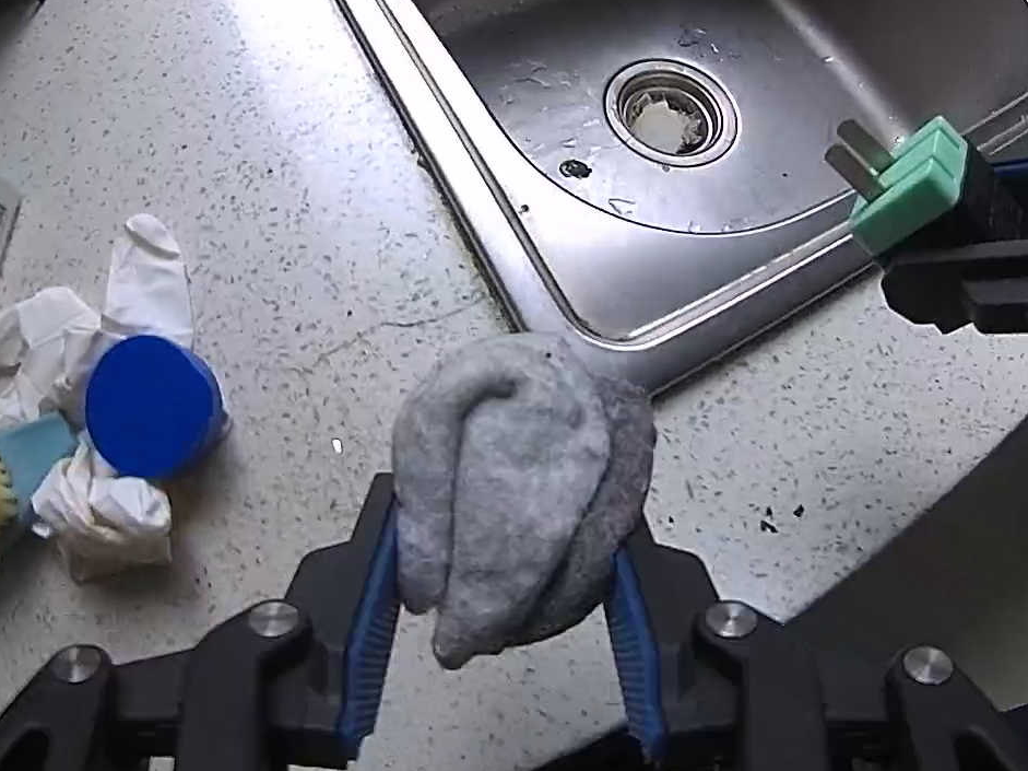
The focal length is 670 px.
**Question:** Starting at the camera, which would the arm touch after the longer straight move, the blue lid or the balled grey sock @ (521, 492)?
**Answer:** the blue lid

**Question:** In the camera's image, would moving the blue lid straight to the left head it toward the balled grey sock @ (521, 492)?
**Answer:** no

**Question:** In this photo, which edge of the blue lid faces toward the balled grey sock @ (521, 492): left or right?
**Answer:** right

